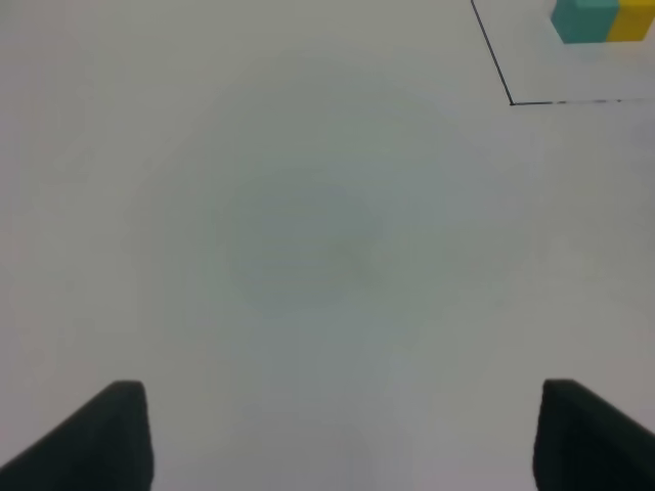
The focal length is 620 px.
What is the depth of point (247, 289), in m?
0.408
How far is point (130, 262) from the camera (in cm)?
41.8
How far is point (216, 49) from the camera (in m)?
0.556
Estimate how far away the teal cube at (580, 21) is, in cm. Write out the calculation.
True span ≈ 5.5 cm
Opposite edges: (552, 21), (613, 21)
Apparent span = 613 − 552 = 61 px
Depth = focal length × true span / apparent span = 620 × 5.5 / 61 = 55.9 cm
